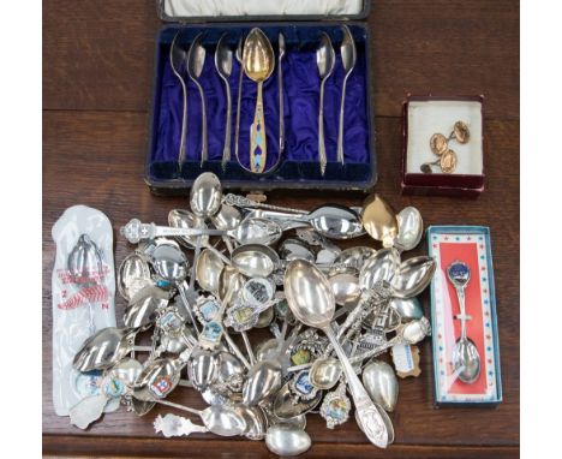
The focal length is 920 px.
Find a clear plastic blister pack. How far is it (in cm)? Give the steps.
Pixel: (81, 299)
Endpoints: (66, 415), (88, 208)
Span in the image = sqrt((88 - 66)^2 + (415 - 208)^2) = 208 px
Actual span: about 16.2 cm
Distance from the camera = focal length * actual span / span in the image = 920 * 16.2 / 208 = 71.7 cm
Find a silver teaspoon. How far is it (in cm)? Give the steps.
Pixel: (348, 69)
Endpoints: (340, 162), (348, 28)
Span in the image = sqrt((348 - 340)^2 + (162 - 28)^2) = 134 px
Actual span: about 11.2 cm
Distance from the camera = focal length * actual span / span in the image = 920 * 11.2 / 134 = 76.9 cm
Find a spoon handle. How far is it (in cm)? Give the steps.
Pixel: (360, 399)
Endpoints: (327, 327), (383, 447)
Span in the image = sqrt((383 - 327)^2 + (447 - 327)^2) = 132 px
Actual span: about 9.6 cm
Distance from the camera = focal length * actual span / span in the image = 920 * 9.6 / 132 = 66.9 cm
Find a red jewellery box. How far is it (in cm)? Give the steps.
Pixel: (477, 316)
Endpoints: (458, 226), (471, 404)
Span in the image = sqrt((471 - 458)^2 + (404 - 226)^2) = 178 px
Actual span: about 13.6 cm
Distance from the camera = focal length * actual span / span in the image = 920 * 13.6 / 178 = 70.3 cm
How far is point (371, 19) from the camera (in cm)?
79.6
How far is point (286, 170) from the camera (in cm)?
73.1
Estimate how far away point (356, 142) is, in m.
0.76
